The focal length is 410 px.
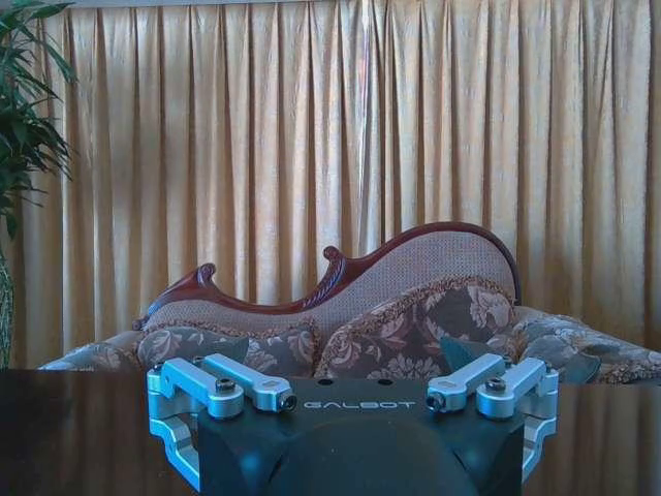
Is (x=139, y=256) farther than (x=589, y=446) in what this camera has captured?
Yes

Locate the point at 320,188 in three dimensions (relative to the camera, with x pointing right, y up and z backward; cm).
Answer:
(-3.2, 35.7, -231.3)

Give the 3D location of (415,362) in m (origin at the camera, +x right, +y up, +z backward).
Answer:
(0.320, -0.398, -1.446)

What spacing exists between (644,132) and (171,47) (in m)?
2.710

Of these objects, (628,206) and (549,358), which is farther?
(628,206)

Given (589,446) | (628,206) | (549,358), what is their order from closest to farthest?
(589,446), (549,358), (628,206)

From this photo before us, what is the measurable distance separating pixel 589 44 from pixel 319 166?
1.652 metres

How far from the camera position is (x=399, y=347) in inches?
57.83

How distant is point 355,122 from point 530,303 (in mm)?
1419

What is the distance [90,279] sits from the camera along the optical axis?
7.923 feet

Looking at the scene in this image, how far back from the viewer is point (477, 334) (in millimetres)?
1434

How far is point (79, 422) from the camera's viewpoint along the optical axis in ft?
1.530

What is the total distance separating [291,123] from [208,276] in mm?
1033

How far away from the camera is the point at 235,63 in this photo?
2329 mm

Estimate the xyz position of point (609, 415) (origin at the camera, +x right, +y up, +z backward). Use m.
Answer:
(0.336, -0.195, -0.474)

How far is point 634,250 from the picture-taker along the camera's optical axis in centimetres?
222.7

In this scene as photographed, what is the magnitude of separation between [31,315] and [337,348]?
2.049 metres

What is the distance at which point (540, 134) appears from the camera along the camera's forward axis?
2.262 metres

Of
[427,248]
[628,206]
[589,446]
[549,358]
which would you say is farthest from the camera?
[628,206]

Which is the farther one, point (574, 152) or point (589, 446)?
point (574, 152)

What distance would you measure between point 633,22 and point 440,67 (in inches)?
42.26

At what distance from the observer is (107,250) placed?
240.0 centimetres

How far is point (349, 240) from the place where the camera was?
2.315m
